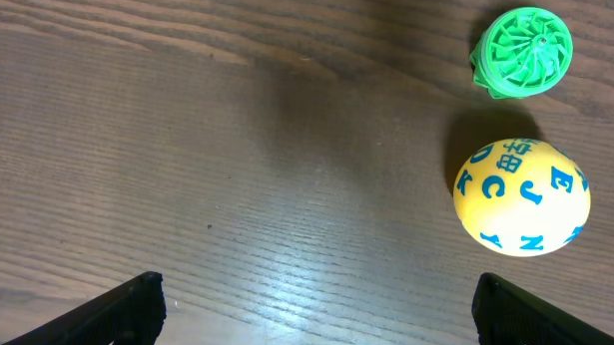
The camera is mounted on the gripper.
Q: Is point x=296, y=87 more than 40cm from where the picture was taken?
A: No.
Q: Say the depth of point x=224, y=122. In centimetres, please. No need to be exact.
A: About 23cm.
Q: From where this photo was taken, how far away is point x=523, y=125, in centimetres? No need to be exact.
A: Approximately 21cm.
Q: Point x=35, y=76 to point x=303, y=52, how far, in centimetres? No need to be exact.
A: Best guess: 20cm.
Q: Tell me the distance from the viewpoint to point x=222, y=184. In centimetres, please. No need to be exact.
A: Roughly 23cm from the viewpoint.
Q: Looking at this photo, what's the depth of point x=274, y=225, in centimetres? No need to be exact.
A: Roughly 23cm.
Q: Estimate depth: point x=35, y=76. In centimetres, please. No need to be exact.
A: Close to 24cm.
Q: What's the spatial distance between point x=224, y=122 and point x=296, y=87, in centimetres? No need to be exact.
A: Just about 6cm.
